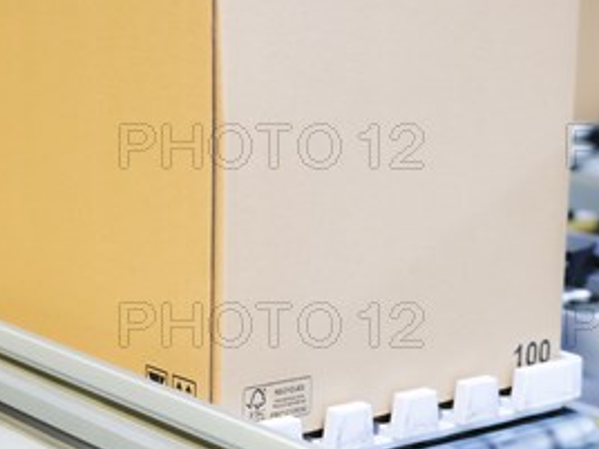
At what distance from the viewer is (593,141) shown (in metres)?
3.29

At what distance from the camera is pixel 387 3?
4.19ft

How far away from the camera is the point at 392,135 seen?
1.31 meters

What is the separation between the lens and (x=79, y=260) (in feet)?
4.56

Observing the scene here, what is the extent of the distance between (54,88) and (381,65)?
0.34 metres

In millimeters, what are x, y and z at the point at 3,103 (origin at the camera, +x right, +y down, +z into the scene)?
(-316, -129, 1463)

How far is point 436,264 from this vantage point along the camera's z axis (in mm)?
1373

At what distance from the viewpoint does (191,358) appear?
1.26 meters

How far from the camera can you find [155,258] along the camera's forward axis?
128 cm

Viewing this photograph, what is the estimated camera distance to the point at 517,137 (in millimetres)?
1417

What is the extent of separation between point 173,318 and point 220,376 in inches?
2.9

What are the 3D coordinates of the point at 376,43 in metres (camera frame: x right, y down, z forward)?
(0.07, -0.17, 1.28)

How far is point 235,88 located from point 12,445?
0.47 metres

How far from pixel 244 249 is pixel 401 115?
212mm

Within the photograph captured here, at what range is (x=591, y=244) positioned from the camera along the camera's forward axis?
6.65 feet

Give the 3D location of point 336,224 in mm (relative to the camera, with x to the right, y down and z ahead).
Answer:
(35, 0, 1295)

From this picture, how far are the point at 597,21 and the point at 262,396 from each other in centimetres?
235

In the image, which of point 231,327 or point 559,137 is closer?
point 231,327

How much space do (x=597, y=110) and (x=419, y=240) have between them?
2222 mm
